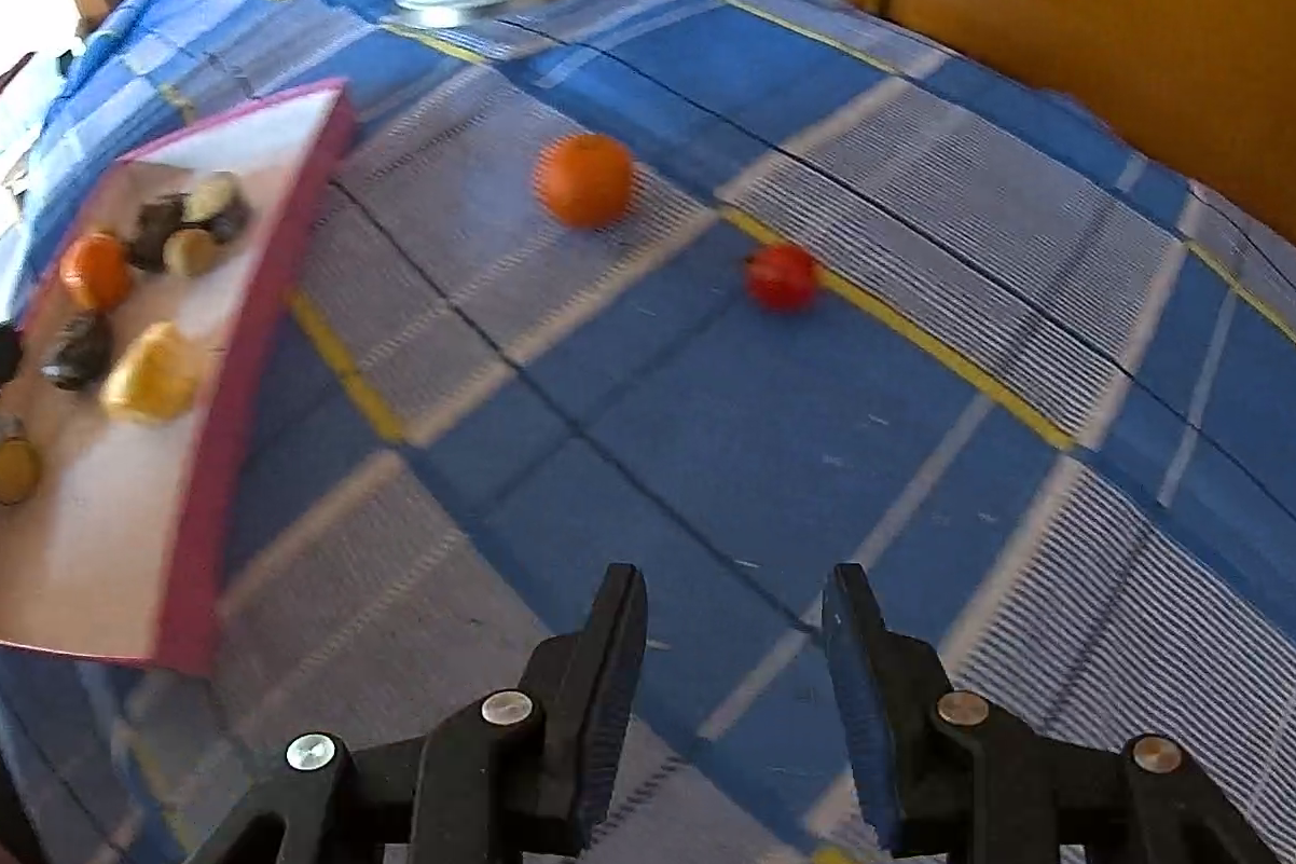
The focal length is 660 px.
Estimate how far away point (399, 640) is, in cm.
16.9
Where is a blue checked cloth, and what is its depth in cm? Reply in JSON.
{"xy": [1115, 452], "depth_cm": 21.3}
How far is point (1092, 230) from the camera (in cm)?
27.4
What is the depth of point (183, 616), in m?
0.144
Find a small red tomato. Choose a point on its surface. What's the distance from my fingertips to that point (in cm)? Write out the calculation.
Where the fingertips would meet: at (738, 587), depth ~ 12.9 cm
Small red tomato: at (780, 272), depth ~ 22.7 cm
Forward = object depth - fingertip depth = 22.7 - 12.9 = 9.8 cm
Right of the fingertips ~ 1.5 cm
Down from the fingertips ~ -8.3 cm
Straight-line distance = sqrt(forward**2 + right**2 + down**2) = sqrt(9.8**2 + 1.5**2 + (-8.3)**2) = 12.9 cm
